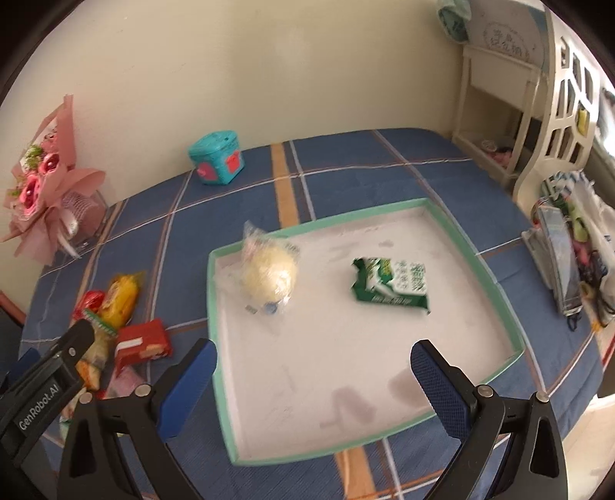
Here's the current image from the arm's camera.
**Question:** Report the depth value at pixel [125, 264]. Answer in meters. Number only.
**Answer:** 0.318

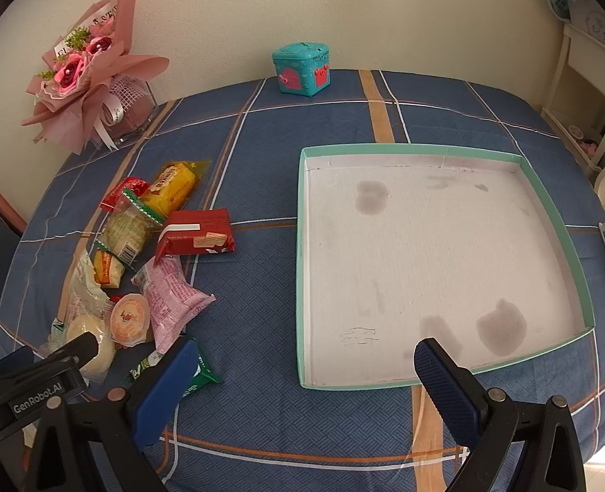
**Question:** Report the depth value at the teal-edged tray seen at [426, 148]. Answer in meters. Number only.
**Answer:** 0.257

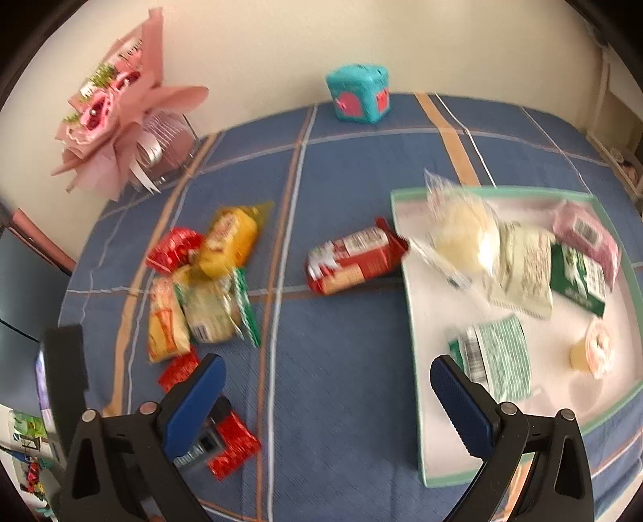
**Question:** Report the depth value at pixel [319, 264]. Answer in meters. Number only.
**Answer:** 0.182

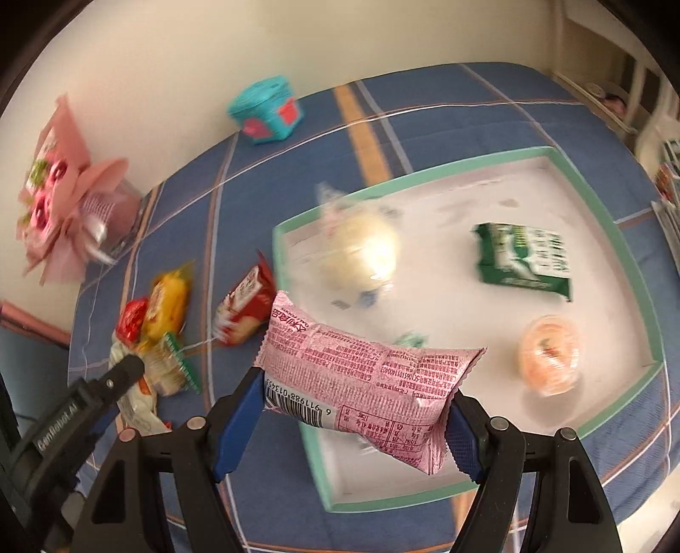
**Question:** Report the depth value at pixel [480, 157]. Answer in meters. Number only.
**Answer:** 0.186

